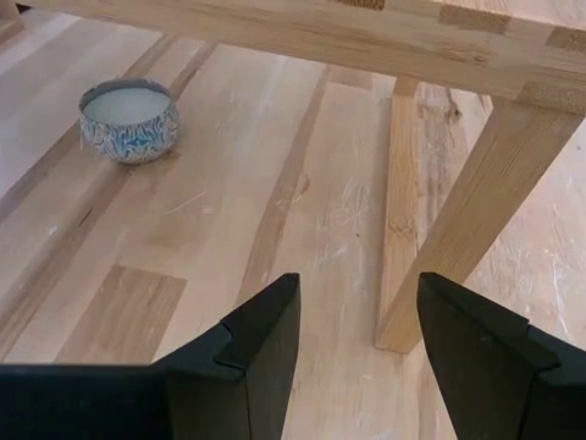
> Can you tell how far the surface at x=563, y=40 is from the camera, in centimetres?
8.3 centimetres
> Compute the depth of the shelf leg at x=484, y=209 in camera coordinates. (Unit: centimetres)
12.3 centimetres
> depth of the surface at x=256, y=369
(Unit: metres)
0.063 metres
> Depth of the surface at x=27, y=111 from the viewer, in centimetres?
32.3 centimetres
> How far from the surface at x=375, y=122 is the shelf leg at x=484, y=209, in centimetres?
24.5 centimetres
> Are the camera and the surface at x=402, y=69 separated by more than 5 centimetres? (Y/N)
Y
